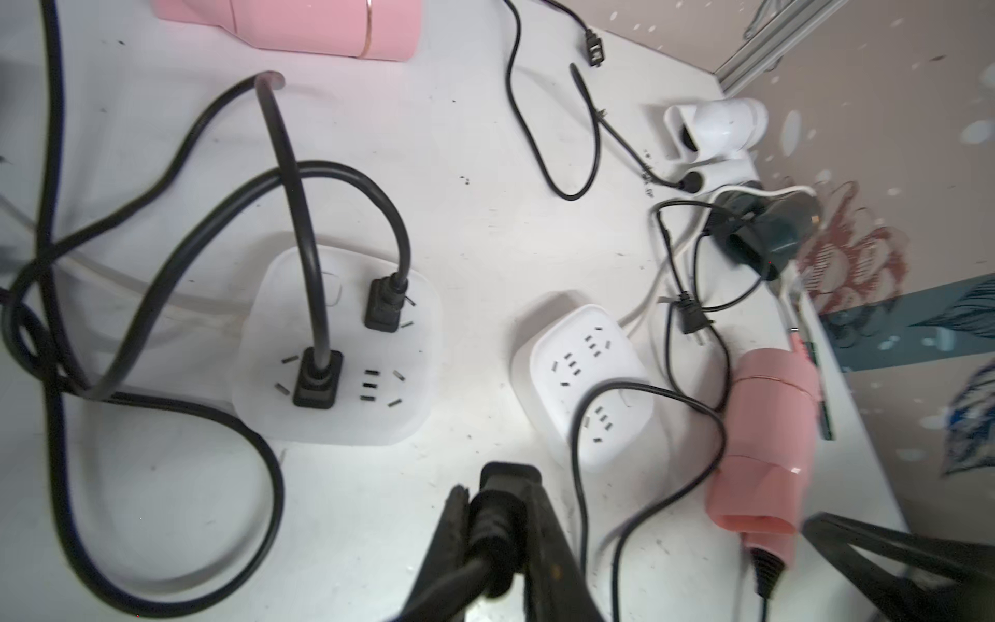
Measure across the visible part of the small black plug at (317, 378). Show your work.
Actual size ≈ 1.9 cm
Endpoints: (298, 374), (337, 383)
Size in pixels = √((337 - 298)² + (383 - 374)²) = 40 px
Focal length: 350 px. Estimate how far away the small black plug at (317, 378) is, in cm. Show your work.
Depth = focal length × actual size / size in pixels = 350 × 1.9 / 40 = 16.6 cm
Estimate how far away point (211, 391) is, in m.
0.178
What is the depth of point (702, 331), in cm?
37.5
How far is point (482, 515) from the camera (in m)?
0.082
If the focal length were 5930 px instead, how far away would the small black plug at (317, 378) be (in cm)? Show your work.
Depth = focal length × actual size / size in pixels = 5930 × 1.9 / 40 = 281.7 cm
